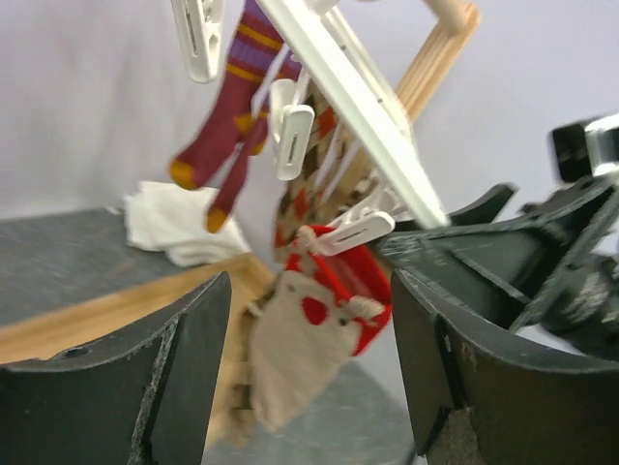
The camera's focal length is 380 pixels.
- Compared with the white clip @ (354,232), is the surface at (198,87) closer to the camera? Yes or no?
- no
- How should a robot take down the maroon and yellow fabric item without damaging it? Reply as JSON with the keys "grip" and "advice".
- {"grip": "gentle pinch", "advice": "Open or ease the clip before pulling, so the fabric doesn't stretch"}
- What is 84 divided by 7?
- 12
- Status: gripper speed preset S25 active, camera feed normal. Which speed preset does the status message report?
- S25
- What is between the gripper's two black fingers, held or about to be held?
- A red and beige piece of fabric
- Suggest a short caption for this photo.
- Laundry on a white clip hanger
